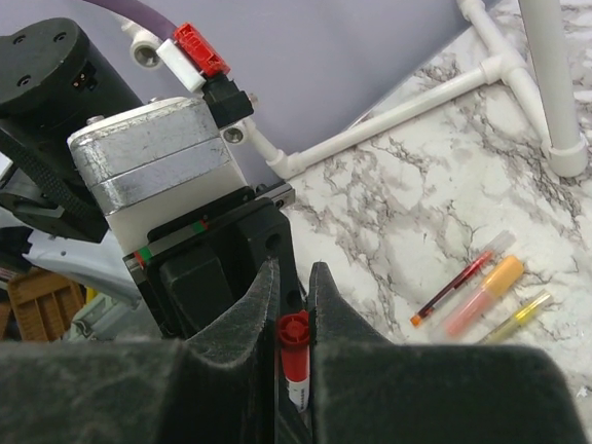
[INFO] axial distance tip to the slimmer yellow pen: 93 mm
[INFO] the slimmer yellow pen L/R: Right
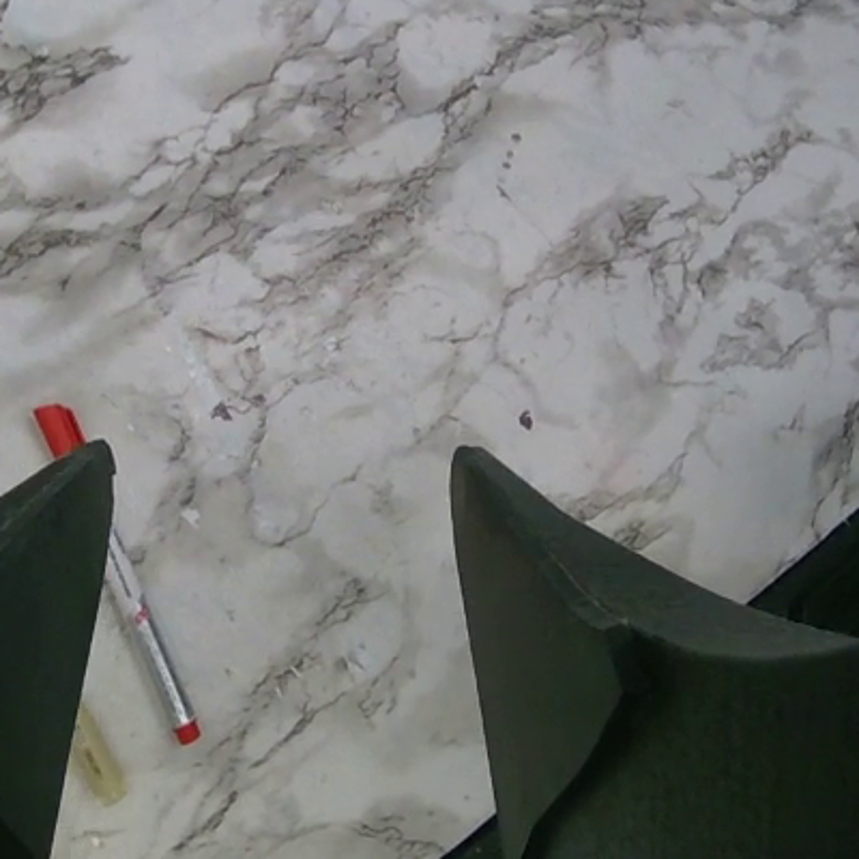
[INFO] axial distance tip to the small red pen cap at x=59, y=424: 111 mm
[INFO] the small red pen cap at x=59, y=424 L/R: Left
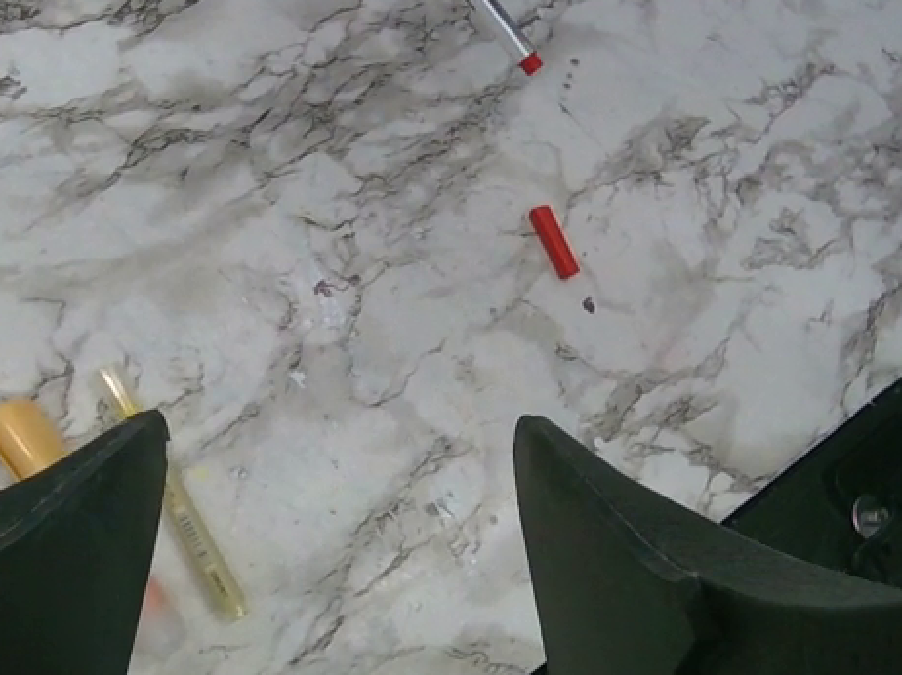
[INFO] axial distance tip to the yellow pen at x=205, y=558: 51 mm
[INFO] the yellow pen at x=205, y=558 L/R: Left
